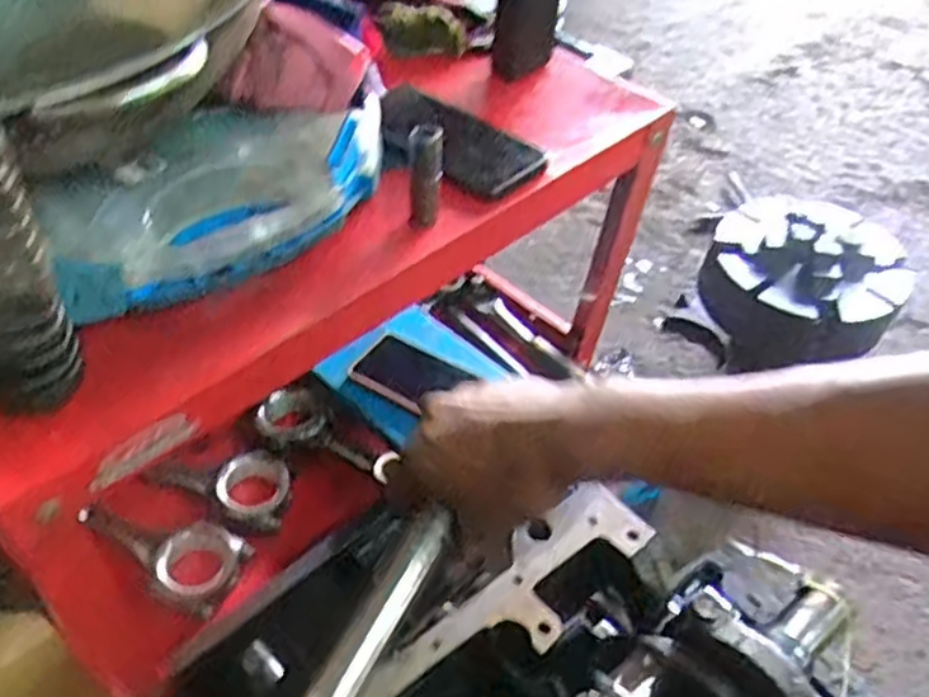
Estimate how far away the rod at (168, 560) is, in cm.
79.2
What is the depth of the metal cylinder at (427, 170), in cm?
58.4
